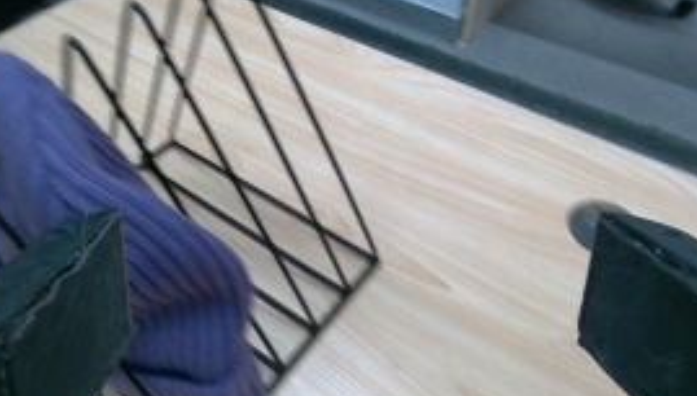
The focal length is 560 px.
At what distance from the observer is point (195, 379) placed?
0.799 ft

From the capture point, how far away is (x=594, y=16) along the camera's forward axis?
63.19 inches

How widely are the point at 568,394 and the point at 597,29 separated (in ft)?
4.838

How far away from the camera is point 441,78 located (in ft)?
1.599

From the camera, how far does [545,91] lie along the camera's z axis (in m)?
1.386

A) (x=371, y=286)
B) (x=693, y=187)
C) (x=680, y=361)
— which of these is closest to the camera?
(x=680, y=361)

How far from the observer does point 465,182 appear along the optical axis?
408 mm

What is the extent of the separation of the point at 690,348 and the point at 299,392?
0.831 feet

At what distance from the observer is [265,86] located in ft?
1.563

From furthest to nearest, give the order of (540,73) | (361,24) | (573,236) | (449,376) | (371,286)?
(361,24)
(540,73)
(573,236)
(371,286)
(449,376)

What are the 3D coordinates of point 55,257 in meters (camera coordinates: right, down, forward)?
(-0.041, 0.008, 0.075)

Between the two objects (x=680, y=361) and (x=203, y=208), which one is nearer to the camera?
(x=680, y=361)

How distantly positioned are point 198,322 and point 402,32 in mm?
1427

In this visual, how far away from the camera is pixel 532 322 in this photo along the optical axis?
0.336 m

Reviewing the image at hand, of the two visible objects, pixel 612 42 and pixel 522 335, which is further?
pixel 612 42

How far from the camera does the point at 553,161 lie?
0.425 m

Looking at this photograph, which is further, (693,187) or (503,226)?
(693,187)

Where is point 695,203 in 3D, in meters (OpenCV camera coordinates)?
(0.236, 0.004, 0.401)

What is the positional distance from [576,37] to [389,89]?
1.247 meters

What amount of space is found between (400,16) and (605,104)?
0.570m

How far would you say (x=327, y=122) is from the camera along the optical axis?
44.7 cm

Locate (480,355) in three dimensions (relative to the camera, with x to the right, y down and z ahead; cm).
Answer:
(7.3, 8.9, 32.1)
